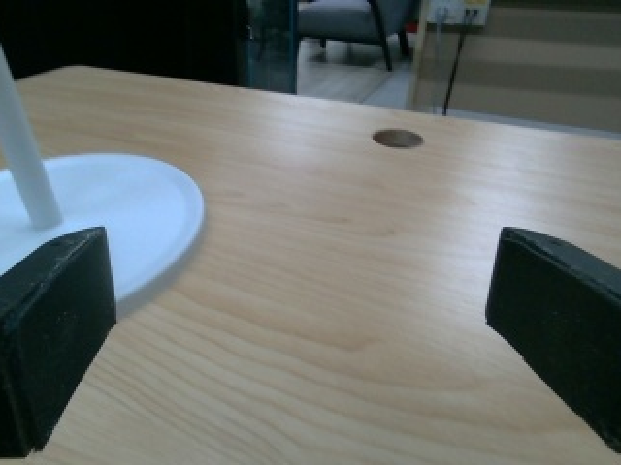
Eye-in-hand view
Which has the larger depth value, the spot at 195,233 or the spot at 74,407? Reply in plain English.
Probably the spot at 195,233.
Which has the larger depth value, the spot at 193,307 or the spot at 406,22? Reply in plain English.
Probably the spot at 406,22.
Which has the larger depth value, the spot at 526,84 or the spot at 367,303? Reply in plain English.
Probably the spot at 526,84.
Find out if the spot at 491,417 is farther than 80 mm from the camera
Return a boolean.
True
